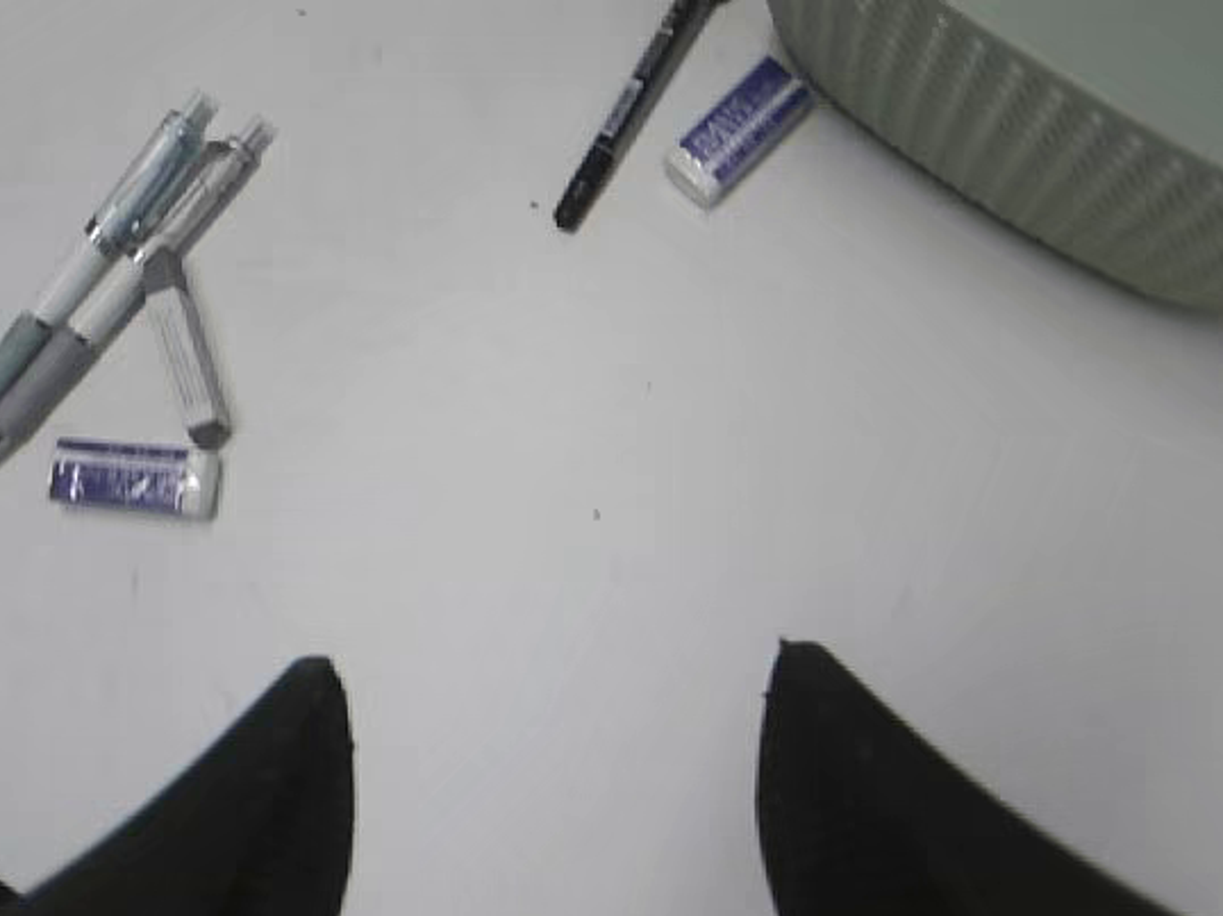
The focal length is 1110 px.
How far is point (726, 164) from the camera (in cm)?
35.3
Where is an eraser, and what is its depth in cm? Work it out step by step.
Position in the image: (762, 107)
Endpoints: (682, 189), (793, 78)
Size in the image = sqrt((793 - 682)**2 + (189 - 78)**2) = 157 px
True size ~ 5.0 cm
Distance = focal length * true size / size in the image = 1110 * 5.0 / 157 = 35.4 cm
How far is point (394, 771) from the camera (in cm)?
33.6
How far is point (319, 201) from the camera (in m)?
0.369
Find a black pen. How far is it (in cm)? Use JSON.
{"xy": [612, 148], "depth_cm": 36.0}
